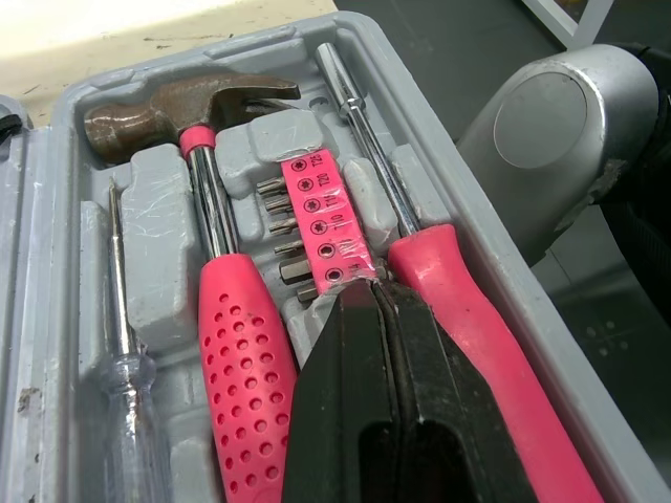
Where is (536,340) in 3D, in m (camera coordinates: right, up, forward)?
(0.043, -0.020, 0.090)

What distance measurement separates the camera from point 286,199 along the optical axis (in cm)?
12.2

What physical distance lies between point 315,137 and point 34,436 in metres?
0.10

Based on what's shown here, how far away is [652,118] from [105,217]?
26.2 cm

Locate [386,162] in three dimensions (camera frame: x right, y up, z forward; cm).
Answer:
(1.4, 2.6, 12.1)

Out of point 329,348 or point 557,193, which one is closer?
point 329,348

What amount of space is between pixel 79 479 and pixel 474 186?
0.11m

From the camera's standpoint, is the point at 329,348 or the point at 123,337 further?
the point at 123,337

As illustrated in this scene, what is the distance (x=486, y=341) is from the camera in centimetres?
8.5

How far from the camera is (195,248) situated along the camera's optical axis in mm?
110

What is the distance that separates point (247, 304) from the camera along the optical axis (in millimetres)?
96

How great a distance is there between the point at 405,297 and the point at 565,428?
1.67 inches

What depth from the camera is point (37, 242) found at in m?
0.11

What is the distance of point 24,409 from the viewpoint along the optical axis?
3.44 inches

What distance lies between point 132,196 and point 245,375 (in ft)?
0.21

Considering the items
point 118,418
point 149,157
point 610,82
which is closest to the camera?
point 118,418

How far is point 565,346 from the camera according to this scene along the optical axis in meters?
0.09

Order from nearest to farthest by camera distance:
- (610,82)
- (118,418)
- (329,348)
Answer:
(329,348) → (118,418) → (610,82)

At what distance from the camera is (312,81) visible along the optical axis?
148 millimetres

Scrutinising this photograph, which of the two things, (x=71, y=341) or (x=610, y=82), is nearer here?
(x=71, y=341)

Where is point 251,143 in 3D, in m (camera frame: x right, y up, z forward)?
(-0.026, 0.032, 0.124)

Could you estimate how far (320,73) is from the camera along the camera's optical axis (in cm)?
14.7

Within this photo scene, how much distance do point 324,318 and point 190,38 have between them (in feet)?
0.47
